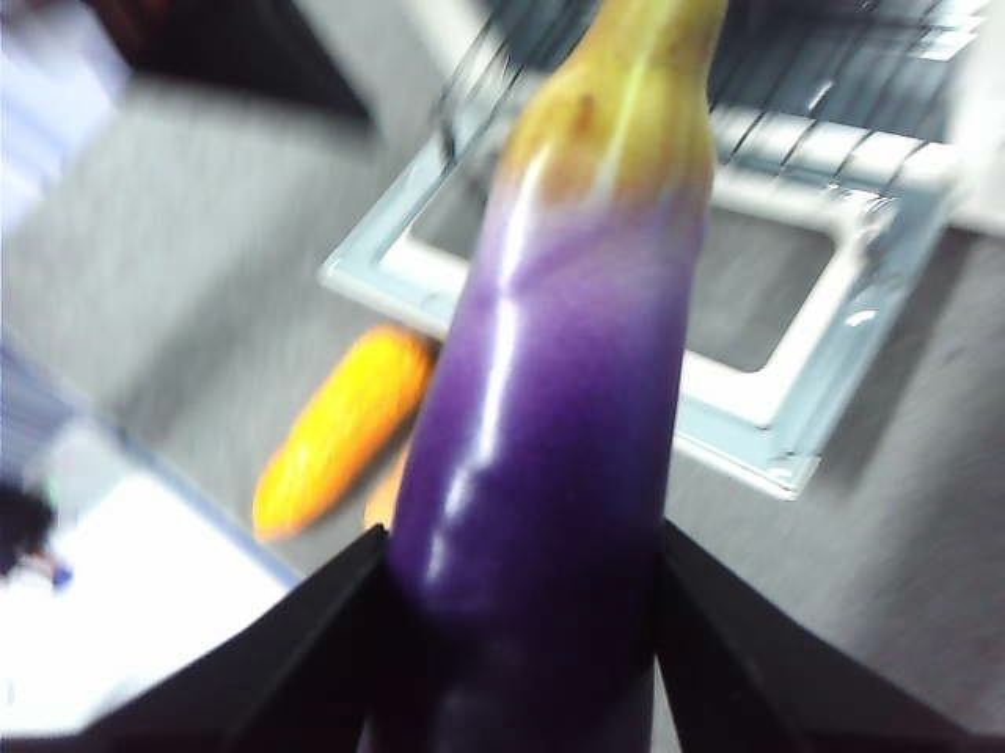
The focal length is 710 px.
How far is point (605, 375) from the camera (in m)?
0.09
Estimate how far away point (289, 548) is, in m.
0.40
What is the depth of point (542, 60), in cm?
41.0
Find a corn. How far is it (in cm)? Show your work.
Position in the image: (338, 432)
Edges: (303, 408), (373, 461)
Apparent span = sqrt((373 - 303)^2 + (461 - 408)^2) = 88 px
Actual span: about 4.8 cm
Depth = focal length * actual span / apparent span = 710 * 4.8 / 88 = 38.7 cm
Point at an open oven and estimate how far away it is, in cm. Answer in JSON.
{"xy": [817, 174], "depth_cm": 35.0}
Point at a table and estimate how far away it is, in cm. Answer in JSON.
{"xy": [190, 253], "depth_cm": 55.7}
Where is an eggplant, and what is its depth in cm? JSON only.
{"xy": [542, 455], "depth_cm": 9.1}
